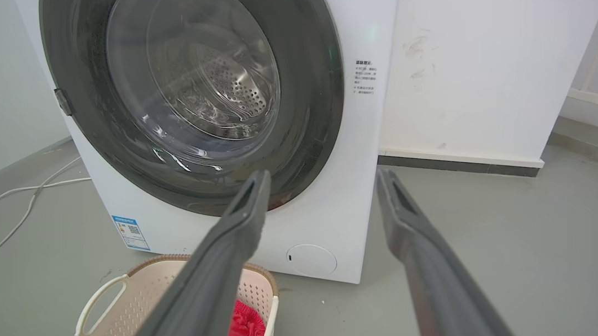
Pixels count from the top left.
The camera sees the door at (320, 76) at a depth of 35.4 centimeters.
